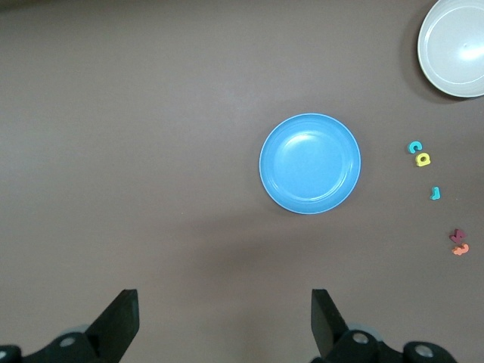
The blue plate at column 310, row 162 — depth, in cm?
58.8
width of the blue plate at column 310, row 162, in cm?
19.6
